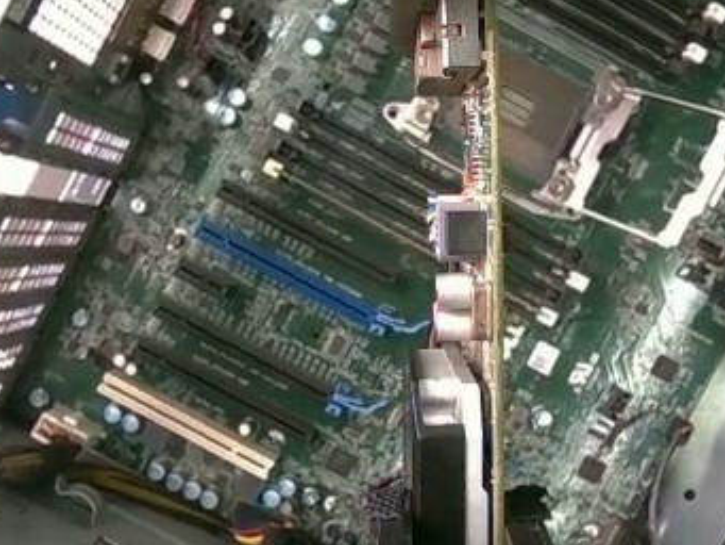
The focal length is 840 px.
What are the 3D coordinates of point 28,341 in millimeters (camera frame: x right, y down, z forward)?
(-150, 31, 385)

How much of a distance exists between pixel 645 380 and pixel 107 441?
0.25 meters

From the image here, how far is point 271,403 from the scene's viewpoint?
0.39 meters

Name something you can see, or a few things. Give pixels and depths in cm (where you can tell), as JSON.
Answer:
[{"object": "motherboard", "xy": [281, 152], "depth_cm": 37.6}, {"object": "gpu", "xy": [453, 424]}]

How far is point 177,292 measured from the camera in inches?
15.36

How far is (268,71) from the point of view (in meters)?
0.39

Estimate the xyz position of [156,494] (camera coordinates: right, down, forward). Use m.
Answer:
(-0.093, 0.100, 0.382)

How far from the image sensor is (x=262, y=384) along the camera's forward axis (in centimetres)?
39.0

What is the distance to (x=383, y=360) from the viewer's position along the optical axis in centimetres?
38.9

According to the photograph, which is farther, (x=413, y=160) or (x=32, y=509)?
(x=413, y=160)

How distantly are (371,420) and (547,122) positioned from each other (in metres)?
0.16

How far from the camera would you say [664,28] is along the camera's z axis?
375 millimetres

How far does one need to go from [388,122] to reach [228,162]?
75mm

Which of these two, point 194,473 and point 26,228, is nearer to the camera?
point 26,228

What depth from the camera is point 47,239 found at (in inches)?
13.60

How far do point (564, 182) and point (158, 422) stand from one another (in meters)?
0.21

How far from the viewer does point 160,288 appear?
390mm

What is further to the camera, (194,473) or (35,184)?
(194,473)
